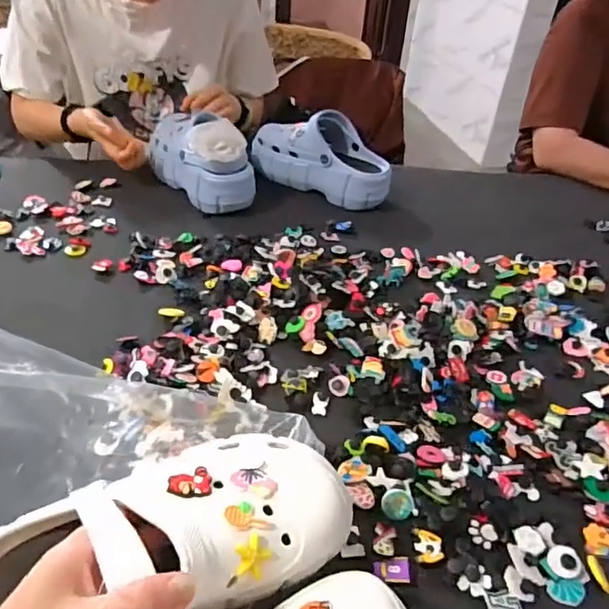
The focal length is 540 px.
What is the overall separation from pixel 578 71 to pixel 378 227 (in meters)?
0.658

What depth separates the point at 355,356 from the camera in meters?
0.612

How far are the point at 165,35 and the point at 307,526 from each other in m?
0.969

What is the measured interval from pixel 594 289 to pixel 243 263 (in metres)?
0.502

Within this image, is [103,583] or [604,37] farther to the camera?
[604,37]

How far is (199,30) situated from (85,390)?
0.822 meters

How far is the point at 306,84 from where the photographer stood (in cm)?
187.9

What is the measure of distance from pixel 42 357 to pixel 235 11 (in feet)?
2.742

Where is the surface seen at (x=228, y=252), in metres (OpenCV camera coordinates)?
(-0.107, -0.073, 0.763)

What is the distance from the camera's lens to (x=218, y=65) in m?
1.093

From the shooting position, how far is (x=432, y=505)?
1.509 ft

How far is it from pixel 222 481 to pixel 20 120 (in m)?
0.961

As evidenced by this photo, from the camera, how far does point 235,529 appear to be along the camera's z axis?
12.92 inches

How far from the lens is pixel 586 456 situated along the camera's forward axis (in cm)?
51.1

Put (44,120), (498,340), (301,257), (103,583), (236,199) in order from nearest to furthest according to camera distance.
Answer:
(103,583) < (498,340) < (301,257) < (236,199) < (44,120)

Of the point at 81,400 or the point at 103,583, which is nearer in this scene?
the point at 103,583

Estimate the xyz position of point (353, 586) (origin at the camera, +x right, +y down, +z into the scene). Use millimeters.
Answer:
(30, 177, 332)

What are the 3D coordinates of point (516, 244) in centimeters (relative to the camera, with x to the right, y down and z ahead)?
(36.1, -10.1, 91.8)

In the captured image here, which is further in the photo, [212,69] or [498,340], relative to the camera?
[212,69]

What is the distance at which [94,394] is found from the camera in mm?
489

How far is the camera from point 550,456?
519 millimetres

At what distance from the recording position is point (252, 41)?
3.657ft

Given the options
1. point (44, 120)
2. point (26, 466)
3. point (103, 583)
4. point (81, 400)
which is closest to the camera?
point (103, 583)
